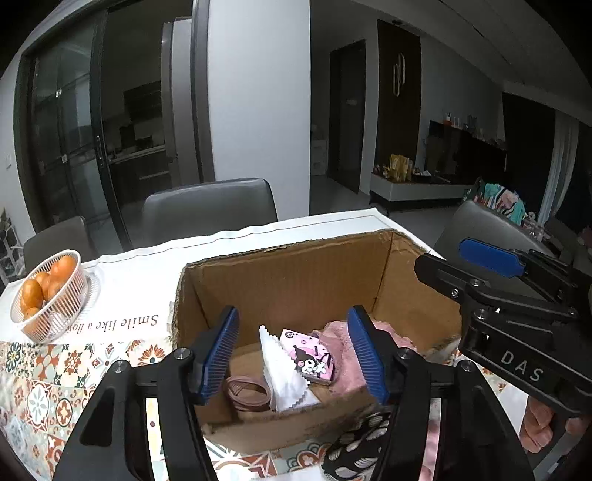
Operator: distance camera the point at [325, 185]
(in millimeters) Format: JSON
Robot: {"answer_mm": 3147}
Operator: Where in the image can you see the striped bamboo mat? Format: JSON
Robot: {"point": null}
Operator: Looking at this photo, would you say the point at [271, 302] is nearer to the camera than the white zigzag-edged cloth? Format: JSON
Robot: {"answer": false}
